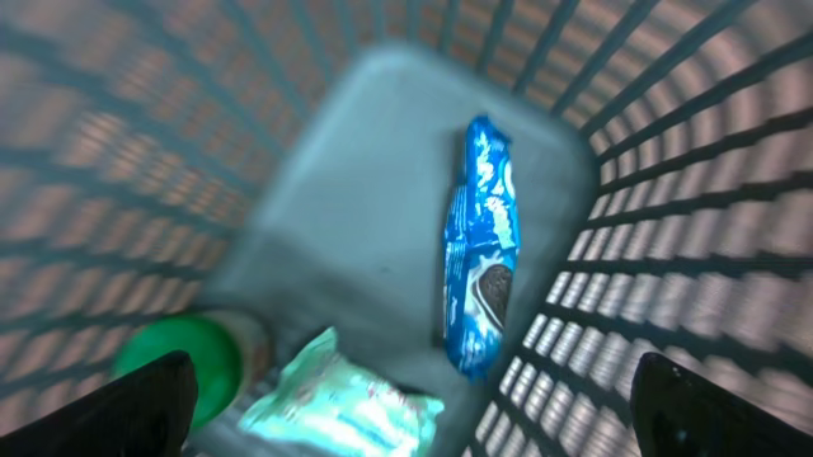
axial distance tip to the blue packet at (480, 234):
20 cm
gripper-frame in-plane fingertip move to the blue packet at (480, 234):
5 cm to the right, 6 cm down
